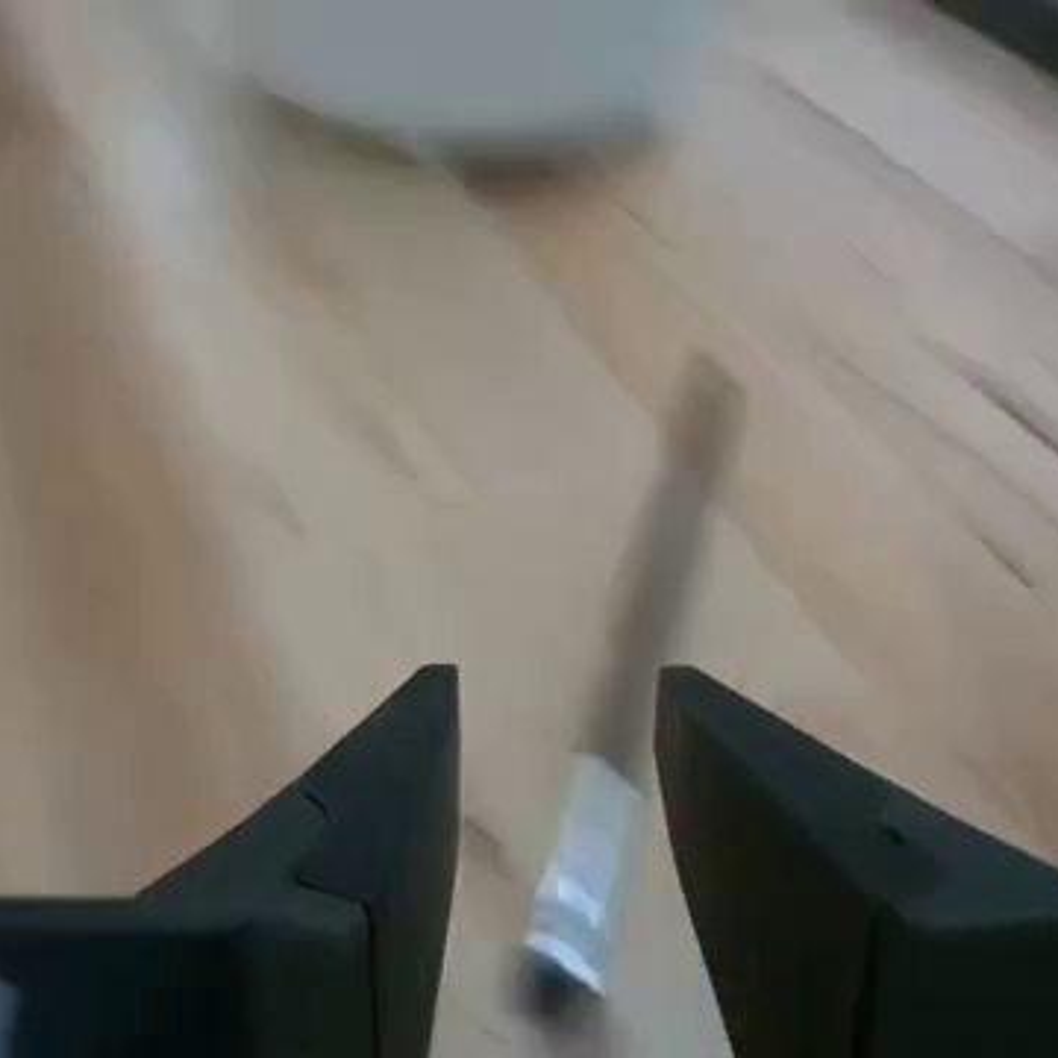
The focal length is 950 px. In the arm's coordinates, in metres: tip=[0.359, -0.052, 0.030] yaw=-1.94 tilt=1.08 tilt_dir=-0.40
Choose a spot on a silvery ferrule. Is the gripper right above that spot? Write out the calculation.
Silvery ferrule: at (586, 853)
Going straight down, the gripper lands at: (519, 849)
Gap right in the image ≈ 0.010 m
Gap up in the image ≈ 0.000 m
Image right, in the arm's axes = (cos(yaw), sin(yaw)) = (cos(-1.94), sin(-1.94)) = (-0.361, -0.933)
Image up, in the arm's axes = (-sin(yaw), cos(yaw)) = (0.933, -0.361)
Move = gap right * image right + gap up * image up = 0.010 * (-0.361, -0.933) + 0.000 * (0.933, -0.361) = (-0.004, -0.009) m
Target = tip + move = (0.359, -0.052) + (-0.004, -0.009) = (0.355, -0.061) m
Length of the move = sqrt((-0.004)^2 + (-0.009)^2) = 0.010 m
Lined up (within 0.02 m)? 0.010 < 0.02, so yes
